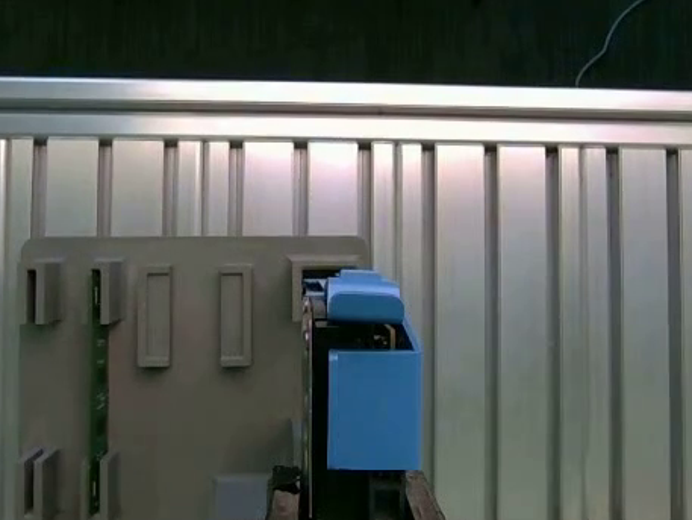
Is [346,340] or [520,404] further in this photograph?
[520,404]

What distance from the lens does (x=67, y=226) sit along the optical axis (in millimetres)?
350

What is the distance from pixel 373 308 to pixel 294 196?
247mm

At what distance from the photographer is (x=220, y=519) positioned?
13.48 inches

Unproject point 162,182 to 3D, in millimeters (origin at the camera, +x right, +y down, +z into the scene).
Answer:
(-111, -47, 356)

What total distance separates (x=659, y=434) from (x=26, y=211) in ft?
1.365

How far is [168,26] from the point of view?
114.4 cm

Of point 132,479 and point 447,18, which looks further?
point 447,18

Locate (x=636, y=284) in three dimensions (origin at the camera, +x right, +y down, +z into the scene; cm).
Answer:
(18.4, 1.5, 38.8)

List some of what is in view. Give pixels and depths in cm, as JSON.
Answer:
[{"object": "disk", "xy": [362, 378], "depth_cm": 11.9}, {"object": "fixture plate", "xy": [194, 410], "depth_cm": 35.0}]

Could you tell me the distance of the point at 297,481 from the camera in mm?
142

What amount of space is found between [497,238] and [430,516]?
10.89 inches

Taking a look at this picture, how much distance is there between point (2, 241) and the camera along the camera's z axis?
34.7cm

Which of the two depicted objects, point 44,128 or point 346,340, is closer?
point 346,340

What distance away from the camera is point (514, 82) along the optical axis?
1215mm

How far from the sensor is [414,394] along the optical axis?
4.71 inches

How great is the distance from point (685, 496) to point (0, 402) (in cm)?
42.6

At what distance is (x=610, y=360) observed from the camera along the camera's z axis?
0.387 m
